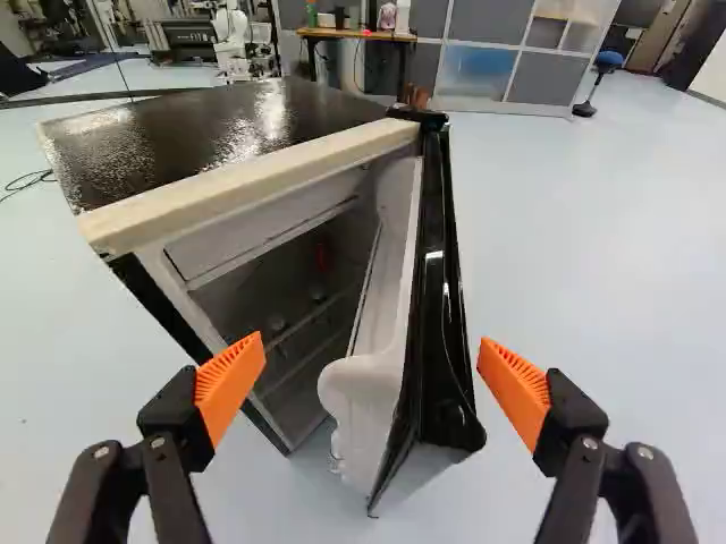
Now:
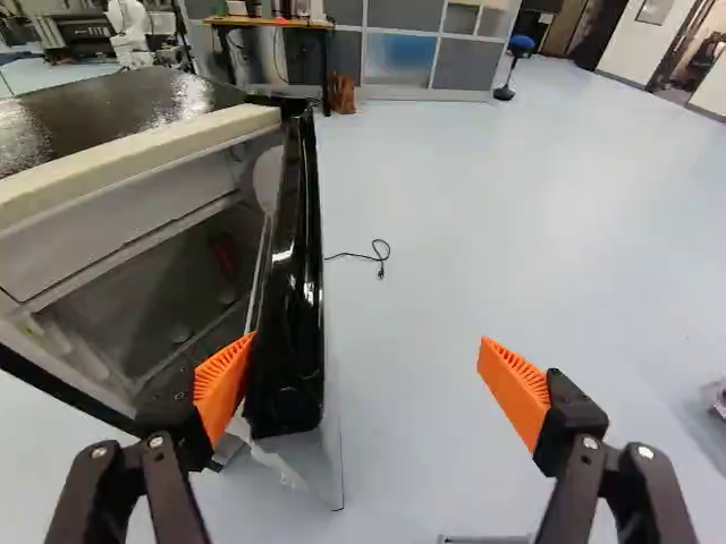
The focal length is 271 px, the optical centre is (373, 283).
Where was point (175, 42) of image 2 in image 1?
[268, 51]
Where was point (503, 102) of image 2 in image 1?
[582, 119]
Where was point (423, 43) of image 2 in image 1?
[502, 57]
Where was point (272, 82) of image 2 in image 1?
[349, 90]
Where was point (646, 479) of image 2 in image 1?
on the gripper
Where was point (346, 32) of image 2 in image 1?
[427, 44]
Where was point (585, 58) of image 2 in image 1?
[677, 77]
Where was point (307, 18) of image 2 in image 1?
[392, 31]
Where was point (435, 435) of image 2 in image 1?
[498, 463]
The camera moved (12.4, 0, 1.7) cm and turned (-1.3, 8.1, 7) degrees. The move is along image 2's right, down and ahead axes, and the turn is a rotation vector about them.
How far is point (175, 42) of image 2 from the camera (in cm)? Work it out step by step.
Match in image 1: (268, 51)
Lens distortion: too large to triangulate
Depth ≈ 216.5 cm
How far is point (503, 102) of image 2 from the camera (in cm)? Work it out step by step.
Match in image 1: (582, 119)
Lens distortion: small
Without the rotation = (582, 119) rotated by (1.3, -8.1, -7) degrees = (510, 105)
Parallax in x = 510 - 503 = 7 px, too small to triangulate
Depth ≈ 369.3 cm
